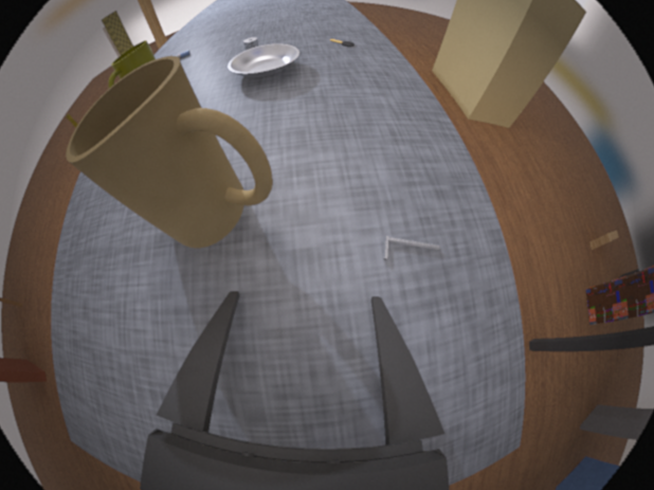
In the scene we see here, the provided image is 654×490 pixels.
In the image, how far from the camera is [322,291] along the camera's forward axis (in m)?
0.149

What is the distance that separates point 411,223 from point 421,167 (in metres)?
0.059

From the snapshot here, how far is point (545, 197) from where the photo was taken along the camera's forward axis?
3.639 ft

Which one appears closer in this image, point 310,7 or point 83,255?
point 83,255

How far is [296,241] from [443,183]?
0.136 m

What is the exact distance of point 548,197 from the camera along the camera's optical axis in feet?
3.650

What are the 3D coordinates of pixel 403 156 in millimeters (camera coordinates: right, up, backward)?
(69, 79, -187)

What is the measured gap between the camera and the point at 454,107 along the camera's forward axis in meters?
1.322

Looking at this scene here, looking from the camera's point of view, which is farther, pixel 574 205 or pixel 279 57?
pixel 574 205

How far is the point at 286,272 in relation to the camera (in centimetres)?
15.2

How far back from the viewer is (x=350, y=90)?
21.8 cm

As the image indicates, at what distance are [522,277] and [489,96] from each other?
3.908ft

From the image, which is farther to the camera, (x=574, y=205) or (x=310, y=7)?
(x=574, y=205)

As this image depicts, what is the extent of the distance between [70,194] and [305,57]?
2.393m

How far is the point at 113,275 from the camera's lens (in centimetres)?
14.6

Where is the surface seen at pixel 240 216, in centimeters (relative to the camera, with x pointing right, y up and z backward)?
(-6.5, 2.2, -16.5)

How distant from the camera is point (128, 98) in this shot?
0.080 metres

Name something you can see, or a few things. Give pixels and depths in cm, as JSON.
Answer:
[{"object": "hex key", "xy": [404, 241], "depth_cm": 15.7}, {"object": "bowl", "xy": [264, 60], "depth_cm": 23.8}, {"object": "gear", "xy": [251, 43], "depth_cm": 25.1}, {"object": "mug", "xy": [168, 157], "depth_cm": 7.9}]
